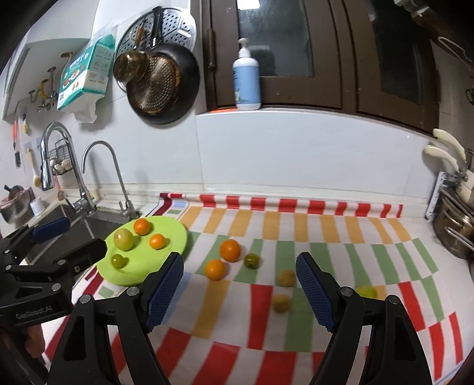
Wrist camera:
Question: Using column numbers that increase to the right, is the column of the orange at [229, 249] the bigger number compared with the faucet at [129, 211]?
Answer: Yes.

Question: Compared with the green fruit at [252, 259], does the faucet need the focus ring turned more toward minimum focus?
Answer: No.

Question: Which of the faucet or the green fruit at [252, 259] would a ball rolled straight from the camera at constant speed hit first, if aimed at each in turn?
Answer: The green fruit.

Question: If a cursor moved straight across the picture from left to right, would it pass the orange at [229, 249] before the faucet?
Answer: No.

